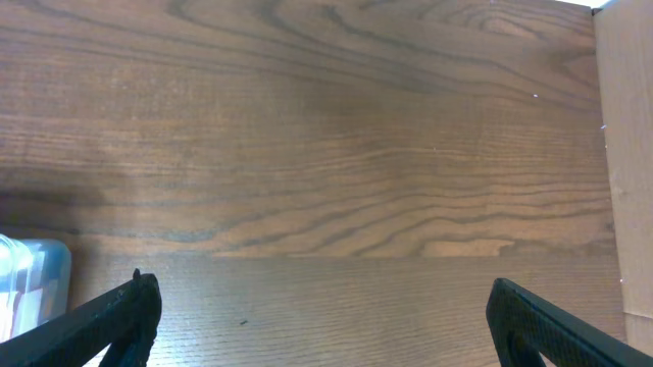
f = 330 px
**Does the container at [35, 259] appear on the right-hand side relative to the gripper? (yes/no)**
no

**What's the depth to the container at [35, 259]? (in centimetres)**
24.3 cm

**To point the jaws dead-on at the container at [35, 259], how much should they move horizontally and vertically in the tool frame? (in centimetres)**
21.4 cm left, then 8.2 cm down

